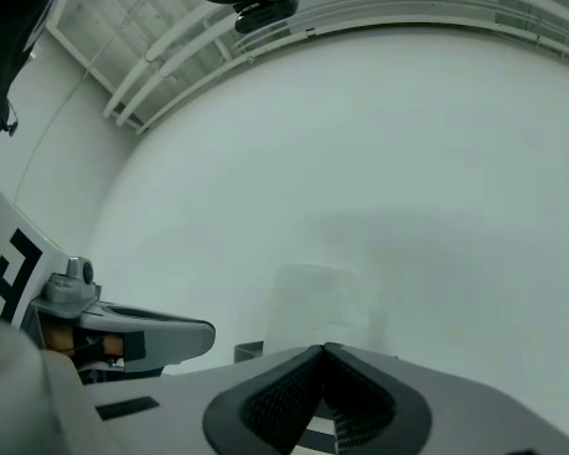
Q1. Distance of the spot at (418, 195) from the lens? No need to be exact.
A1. 25 cm

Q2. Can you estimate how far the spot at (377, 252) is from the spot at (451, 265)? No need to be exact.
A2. 11 cm

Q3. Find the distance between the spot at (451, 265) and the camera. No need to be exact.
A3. 18 cm

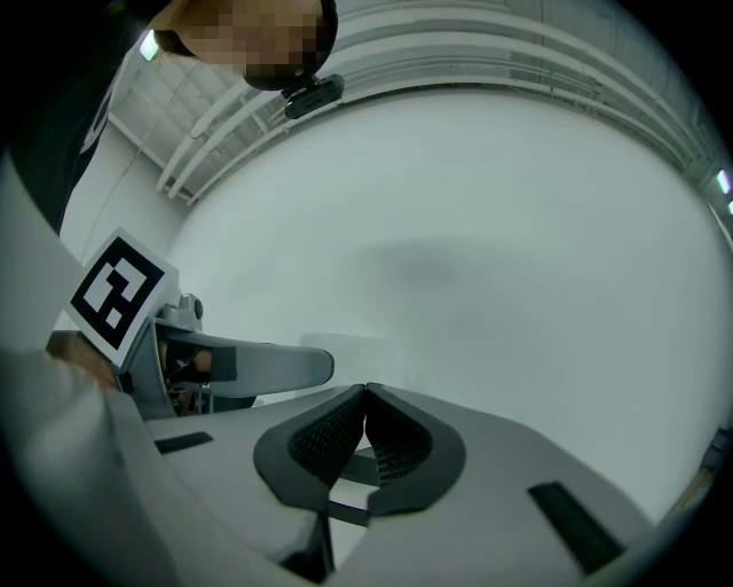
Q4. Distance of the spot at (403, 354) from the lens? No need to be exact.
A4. 22 cm

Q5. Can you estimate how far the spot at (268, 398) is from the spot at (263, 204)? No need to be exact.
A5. 59 cm

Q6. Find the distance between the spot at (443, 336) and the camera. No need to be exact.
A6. 21 cm

